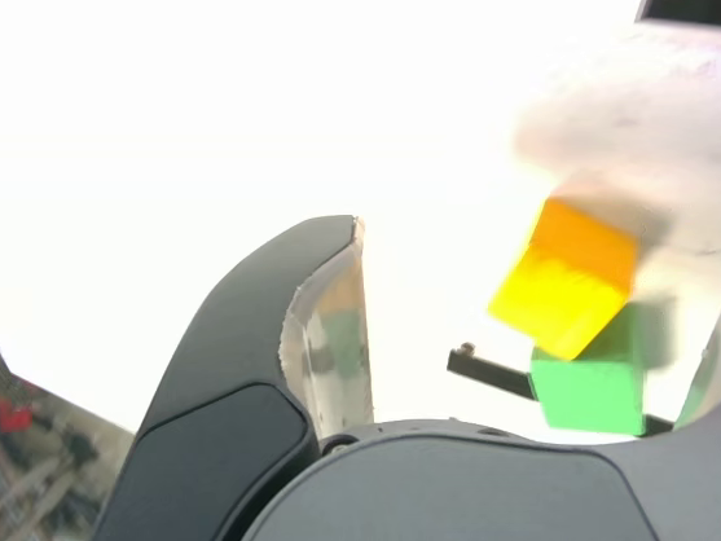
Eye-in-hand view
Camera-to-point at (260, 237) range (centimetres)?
roughly 30.1 cm
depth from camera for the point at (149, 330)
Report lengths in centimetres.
roughly 42.8 cm
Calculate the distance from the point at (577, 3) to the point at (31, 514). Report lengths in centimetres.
roughly 408.7 cm
